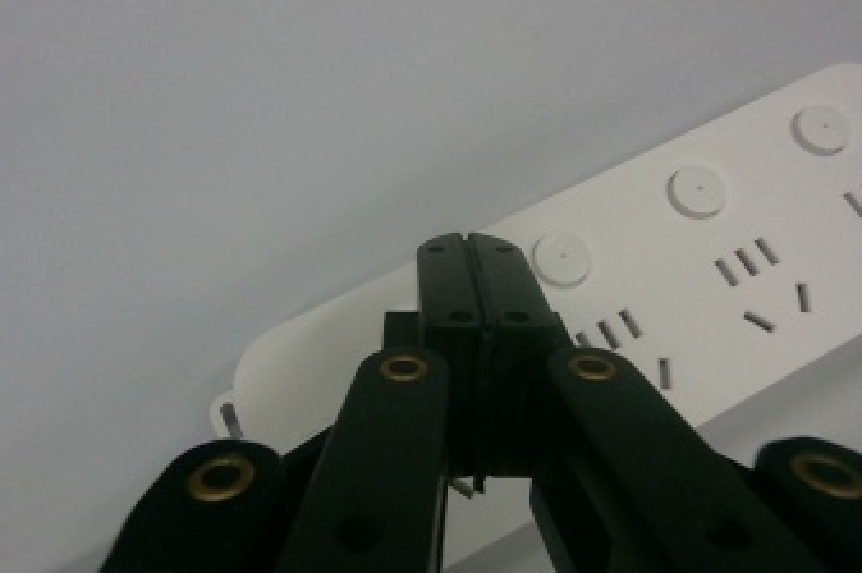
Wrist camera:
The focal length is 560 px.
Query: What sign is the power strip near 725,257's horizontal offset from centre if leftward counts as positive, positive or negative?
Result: Negative
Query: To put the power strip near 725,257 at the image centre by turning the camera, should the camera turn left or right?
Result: Right
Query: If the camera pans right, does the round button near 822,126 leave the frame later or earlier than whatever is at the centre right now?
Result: Later
